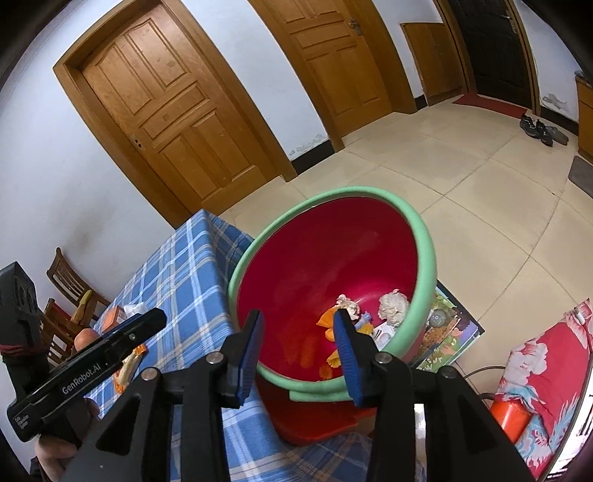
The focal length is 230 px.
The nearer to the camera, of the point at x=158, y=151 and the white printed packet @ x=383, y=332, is the white printed packet @ x=383, y=332.
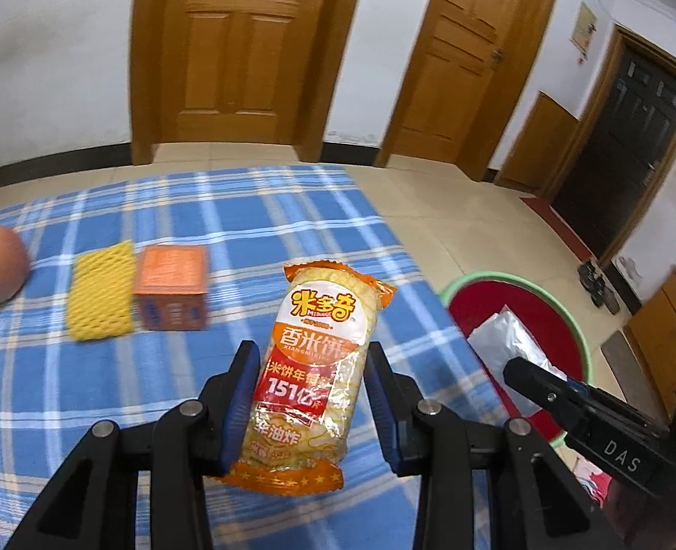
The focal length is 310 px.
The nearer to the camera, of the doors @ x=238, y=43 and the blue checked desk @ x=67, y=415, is the blue checked desk.
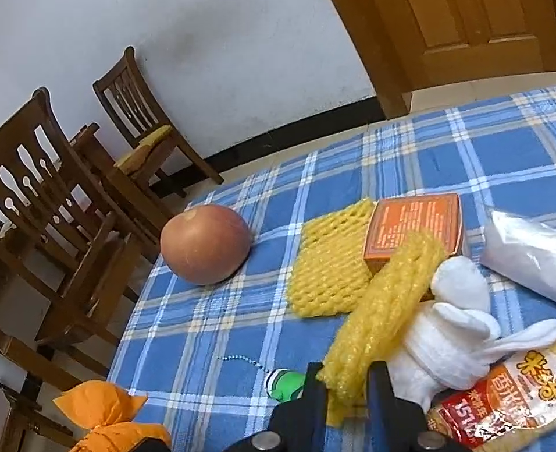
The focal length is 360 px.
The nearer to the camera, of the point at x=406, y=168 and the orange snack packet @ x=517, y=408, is the orange snack packet @ x=517, y=408.
